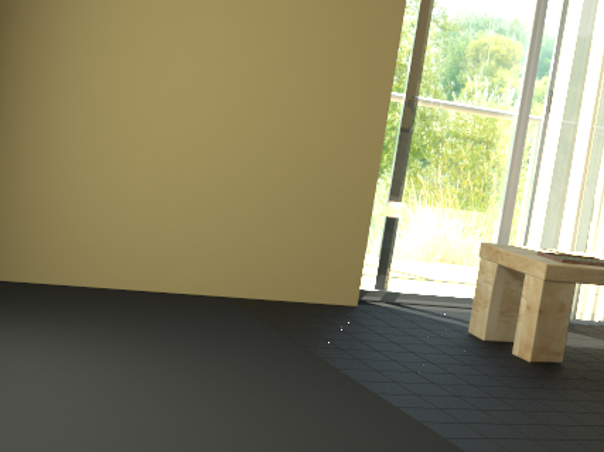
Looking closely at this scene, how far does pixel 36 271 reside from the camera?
5.14 m

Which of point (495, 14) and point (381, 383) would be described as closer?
point (381, 383)

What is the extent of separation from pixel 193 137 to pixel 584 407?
1998 mm

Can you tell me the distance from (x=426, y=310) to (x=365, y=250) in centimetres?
46

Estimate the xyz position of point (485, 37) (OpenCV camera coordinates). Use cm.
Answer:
(88, -91, 594)

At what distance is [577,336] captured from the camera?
576 cm

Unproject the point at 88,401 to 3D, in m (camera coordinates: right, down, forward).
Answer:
(-0.58, 0.48, 3.54)

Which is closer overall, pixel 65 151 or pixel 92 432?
pixel 92 432

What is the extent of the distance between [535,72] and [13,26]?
2.52 m

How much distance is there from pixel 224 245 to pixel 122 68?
0.87 m

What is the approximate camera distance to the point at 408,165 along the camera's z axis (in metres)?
5.89

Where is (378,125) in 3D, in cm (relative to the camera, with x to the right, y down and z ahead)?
(34, -45, 560)

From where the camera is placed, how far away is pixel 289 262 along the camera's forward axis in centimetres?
555

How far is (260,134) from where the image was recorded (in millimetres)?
5401

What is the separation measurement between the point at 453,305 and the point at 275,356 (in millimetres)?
1857

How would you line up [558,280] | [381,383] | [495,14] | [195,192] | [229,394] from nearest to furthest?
1. [229,394]
2. [381,383]
3. [558,280]
4. [195,192]
5. [495,14]

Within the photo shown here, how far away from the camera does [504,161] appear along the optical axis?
6088mm

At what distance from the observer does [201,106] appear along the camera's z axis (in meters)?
5.28

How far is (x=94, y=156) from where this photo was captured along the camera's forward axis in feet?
16.9

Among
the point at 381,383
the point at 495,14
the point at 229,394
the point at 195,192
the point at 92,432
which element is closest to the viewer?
the point at 92,432

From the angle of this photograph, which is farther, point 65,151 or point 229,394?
point 65,151

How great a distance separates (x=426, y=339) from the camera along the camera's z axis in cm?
514

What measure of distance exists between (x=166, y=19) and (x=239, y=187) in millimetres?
778
